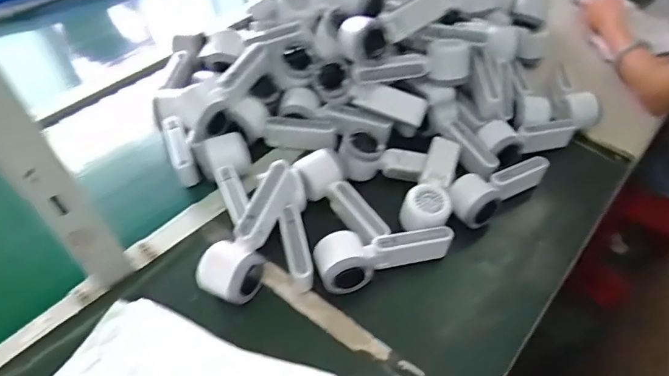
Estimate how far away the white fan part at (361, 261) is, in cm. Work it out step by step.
Opposite edges: (320, 279), (451, 228)
Real span ≈ 17.1 cm
Span in pixels = √((451 - 320)² + (279 - 228)²) = 141 px
Focal length ≈ 460 px
Distance = focal length × real span / span in pixels = 460 × 17.1 / 141 = 55.8 cm
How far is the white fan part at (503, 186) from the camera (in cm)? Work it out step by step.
Opposite edges: (458, 219), (542, 156)
Real span ≈ 14.5 cm
Span in pixels = √((542 - 458)² + (219 - 156)²) = 105 px
Distance = focal length × real span / span in pixels = 460 × 14.5 / 105 = 63.5 cm
